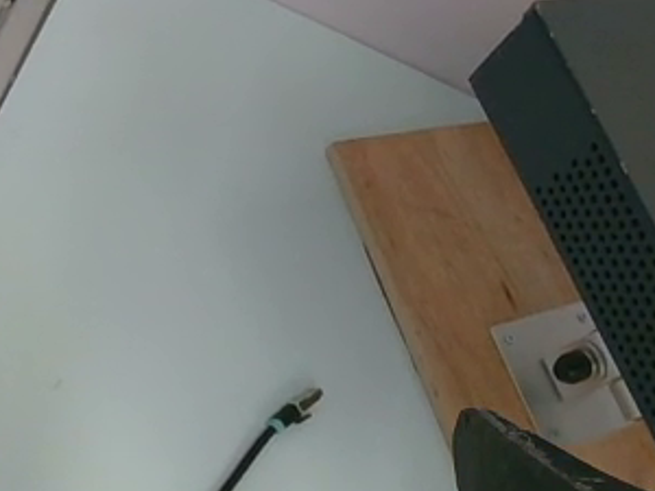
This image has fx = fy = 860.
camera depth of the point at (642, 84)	0.31m
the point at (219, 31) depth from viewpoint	0.66m
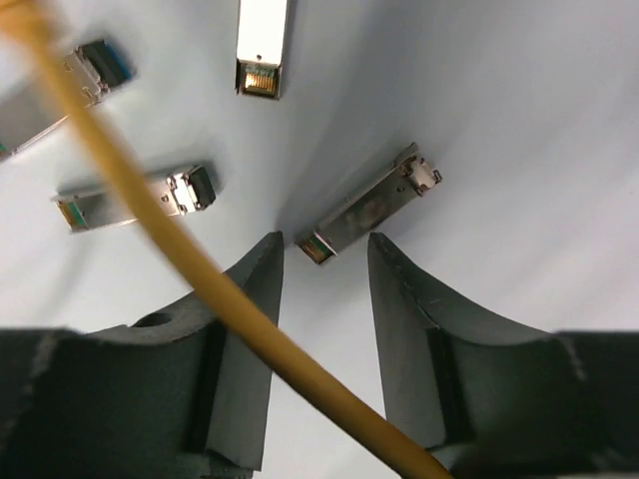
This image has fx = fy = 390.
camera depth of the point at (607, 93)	0.13m
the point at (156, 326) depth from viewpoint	0.07m
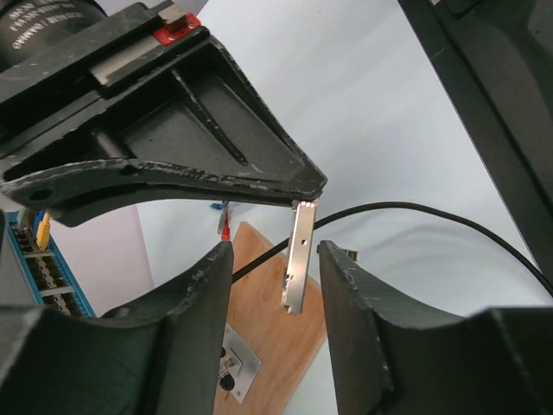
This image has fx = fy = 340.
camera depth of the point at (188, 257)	0.68m
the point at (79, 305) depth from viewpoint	0.34m
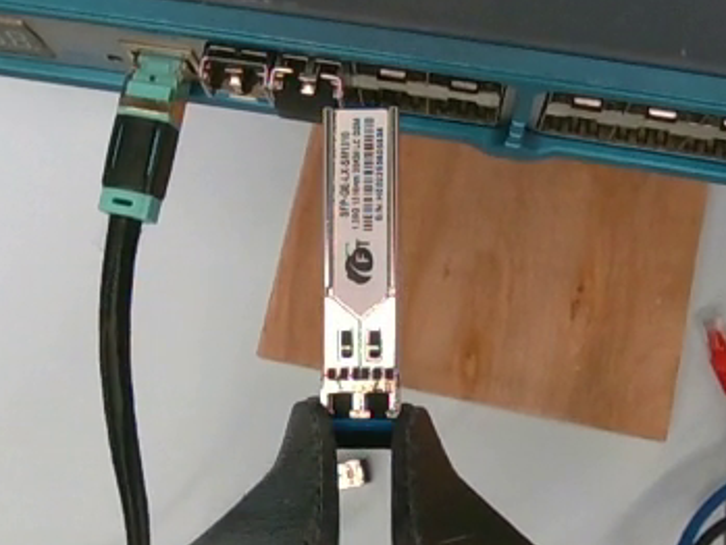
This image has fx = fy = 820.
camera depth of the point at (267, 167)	0.47m
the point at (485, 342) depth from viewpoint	0.43m
